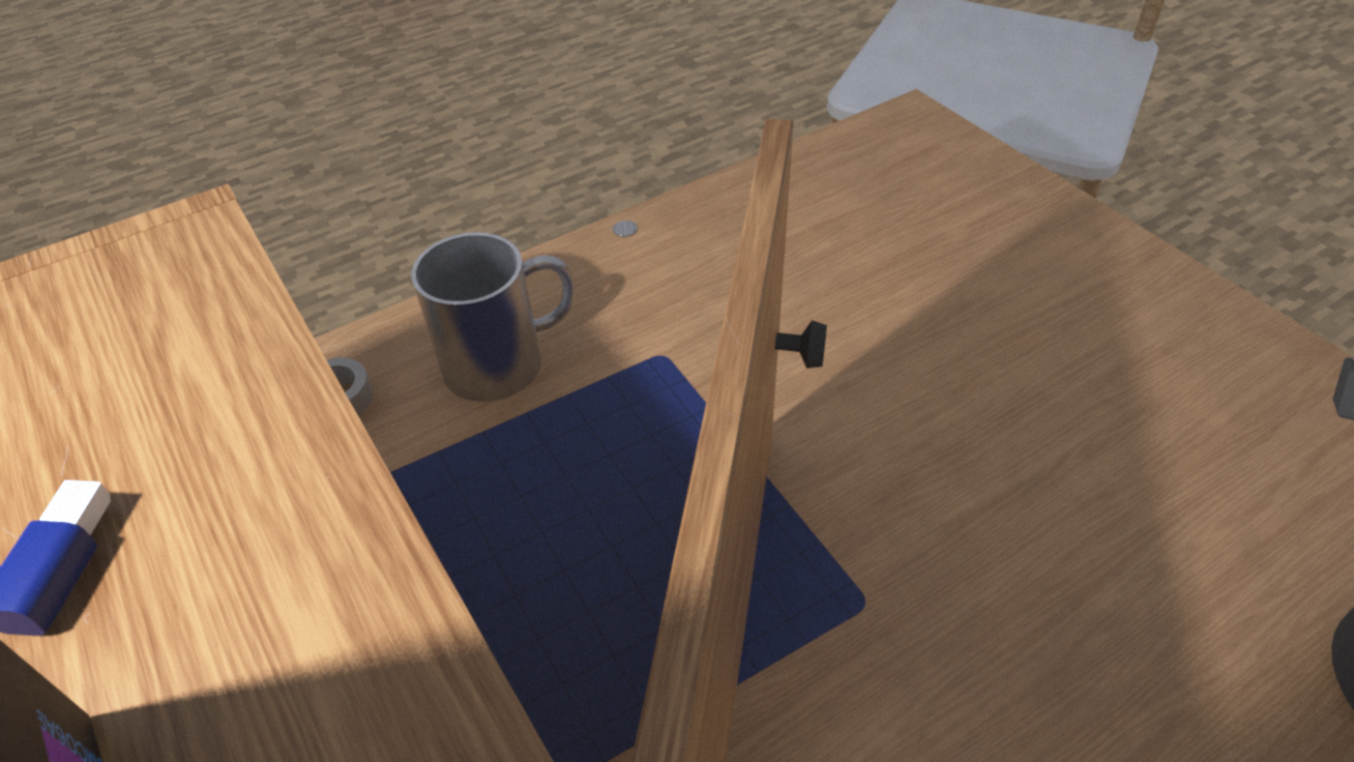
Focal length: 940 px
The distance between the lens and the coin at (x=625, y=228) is 815 mm.
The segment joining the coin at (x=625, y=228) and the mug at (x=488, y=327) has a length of 220 mm.
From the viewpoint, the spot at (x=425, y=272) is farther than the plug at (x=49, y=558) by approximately 370 mm.
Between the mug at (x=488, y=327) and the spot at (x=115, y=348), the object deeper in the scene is the mug at (x=488, y=327).
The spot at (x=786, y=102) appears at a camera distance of 2302 mm.
